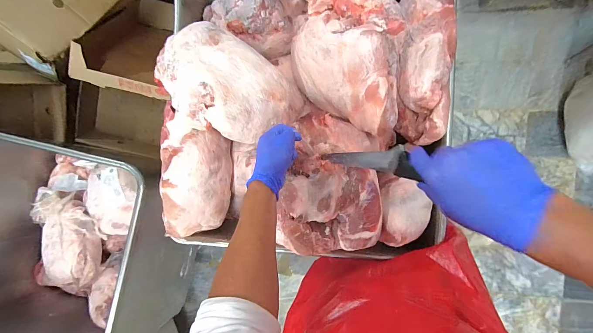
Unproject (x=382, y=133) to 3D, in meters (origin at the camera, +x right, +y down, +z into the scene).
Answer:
(0.171, -0.066, 0.559)

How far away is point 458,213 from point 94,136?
1367 millimetres

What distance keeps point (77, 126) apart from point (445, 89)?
1304mm

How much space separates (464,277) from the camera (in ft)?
1.79

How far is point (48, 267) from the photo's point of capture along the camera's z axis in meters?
1.03

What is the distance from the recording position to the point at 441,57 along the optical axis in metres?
0.56

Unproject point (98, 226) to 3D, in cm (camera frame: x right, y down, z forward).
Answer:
(-76.5, 23.1, 108.7)

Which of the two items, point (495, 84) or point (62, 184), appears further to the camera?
point (495, 84)

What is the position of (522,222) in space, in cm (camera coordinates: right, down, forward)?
(20.5, 5.1, 25.5)

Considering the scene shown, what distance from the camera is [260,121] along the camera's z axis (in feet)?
1.89

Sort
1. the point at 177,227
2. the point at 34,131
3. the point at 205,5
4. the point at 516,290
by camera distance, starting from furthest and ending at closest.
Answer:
1. the point at 516,290
2. the point at 34,131
3. the point at 205,5
4. the point at 177,227

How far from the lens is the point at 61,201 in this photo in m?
1.10

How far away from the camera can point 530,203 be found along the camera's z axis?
0.827ft

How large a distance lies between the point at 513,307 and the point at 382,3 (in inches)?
55.80

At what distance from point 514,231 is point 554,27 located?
1475mm

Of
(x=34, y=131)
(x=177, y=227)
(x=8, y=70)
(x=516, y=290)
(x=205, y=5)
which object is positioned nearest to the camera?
(x=177, y=227)

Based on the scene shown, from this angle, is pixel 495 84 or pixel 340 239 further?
pixel 495 84

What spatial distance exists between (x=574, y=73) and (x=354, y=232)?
53.34 inches

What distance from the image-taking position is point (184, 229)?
0.62 metres

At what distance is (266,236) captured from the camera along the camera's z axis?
416 millimetres

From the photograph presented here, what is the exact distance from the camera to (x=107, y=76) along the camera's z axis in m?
0.83

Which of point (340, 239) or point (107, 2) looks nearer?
point (340, 239)

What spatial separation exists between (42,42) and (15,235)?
3.038 ft
